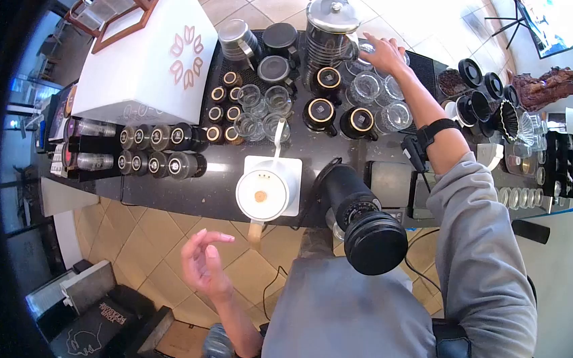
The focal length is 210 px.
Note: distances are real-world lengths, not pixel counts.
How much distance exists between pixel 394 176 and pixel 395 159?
0.163 ft

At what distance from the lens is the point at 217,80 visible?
557 mm

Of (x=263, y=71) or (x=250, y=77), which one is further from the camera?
(x=250, y=77)

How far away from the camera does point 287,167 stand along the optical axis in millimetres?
510

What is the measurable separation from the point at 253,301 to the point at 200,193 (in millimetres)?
1406

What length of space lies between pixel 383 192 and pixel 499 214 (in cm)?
40.9

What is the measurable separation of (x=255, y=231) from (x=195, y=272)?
0.540ft

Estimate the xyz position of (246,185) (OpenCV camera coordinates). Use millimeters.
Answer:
(-74, 12, 376)

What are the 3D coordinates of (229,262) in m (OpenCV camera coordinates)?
(-0.458, 0.639, 1.473)

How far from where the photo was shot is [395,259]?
0.237 metres

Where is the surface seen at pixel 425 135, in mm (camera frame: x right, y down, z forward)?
(227, -74, 283)

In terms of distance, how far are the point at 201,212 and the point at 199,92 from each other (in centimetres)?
34.8

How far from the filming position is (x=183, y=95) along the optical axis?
43.0cm

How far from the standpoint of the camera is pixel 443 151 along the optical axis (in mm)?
252

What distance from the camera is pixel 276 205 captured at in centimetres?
38.0

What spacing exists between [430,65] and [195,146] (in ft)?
2.684

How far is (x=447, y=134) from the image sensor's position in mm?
244

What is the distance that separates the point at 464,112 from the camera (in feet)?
1.464

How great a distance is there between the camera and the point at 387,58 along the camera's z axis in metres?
0.358
